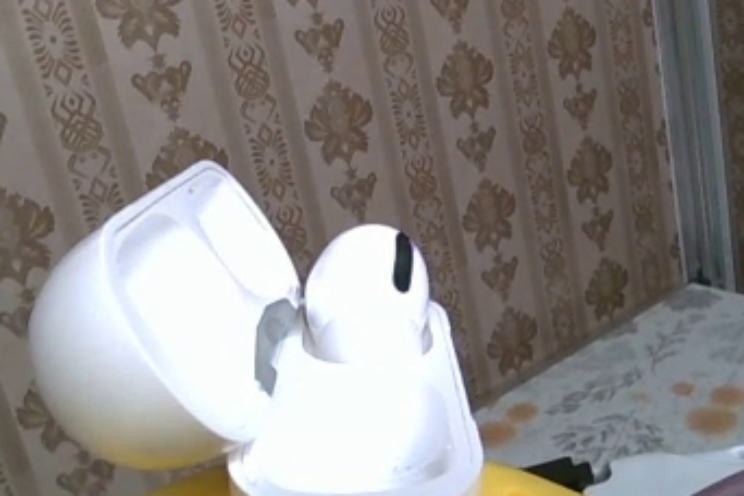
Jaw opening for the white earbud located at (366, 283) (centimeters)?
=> About 1.4cm
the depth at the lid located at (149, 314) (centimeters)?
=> About 6.5cm
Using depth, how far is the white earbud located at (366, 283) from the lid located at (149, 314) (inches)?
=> About 1.3in
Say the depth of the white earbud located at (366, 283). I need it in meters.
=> About 0.094m
